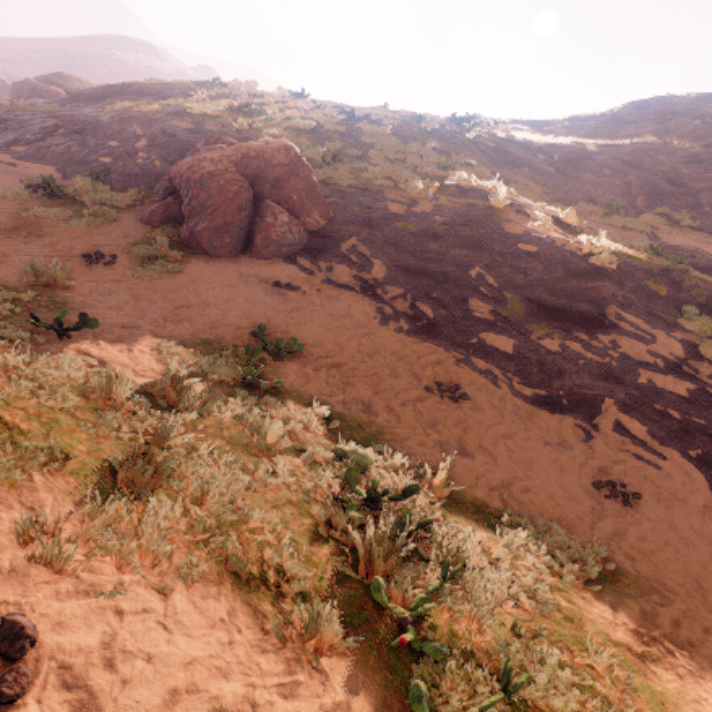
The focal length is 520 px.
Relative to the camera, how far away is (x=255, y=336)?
7804mm

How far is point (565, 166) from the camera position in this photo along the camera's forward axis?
22.8 m

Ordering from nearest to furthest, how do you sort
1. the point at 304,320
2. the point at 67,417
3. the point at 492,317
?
the point at 67,417
the point at 304,320
the point at 492,317

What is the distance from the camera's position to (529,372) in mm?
9360

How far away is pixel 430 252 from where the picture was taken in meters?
12.1

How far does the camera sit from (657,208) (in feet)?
63.0

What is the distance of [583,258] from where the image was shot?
468 inches

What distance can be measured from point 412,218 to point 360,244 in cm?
189

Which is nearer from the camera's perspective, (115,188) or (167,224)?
(167,224)

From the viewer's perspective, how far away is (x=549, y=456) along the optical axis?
745 centimetres

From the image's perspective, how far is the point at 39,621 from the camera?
2.81m

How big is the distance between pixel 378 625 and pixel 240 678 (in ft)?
3.55

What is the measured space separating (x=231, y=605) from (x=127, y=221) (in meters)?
10.7

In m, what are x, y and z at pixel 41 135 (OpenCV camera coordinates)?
(-9.98, -7.05, 16.37)

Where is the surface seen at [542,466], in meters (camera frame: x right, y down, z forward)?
(2.58, 1.50, 7.18)

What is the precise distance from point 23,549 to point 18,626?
70 cm

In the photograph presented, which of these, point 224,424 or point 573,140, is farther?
point 573,140

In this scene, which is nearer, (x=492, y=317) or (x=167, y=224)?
(x=492, y=317)

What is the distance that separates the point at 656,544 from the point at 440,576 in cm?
349

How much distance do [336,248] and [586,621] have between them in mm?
9203

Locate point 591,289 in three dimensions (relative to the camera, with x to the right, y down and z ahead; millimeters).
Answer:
(5281, -1515, 11400)

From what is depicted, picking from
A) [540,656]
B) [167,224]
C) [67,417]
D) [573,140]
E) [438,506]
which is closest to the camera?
[540,656]

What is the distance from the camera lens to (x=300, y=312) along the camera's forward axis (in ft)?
31.7
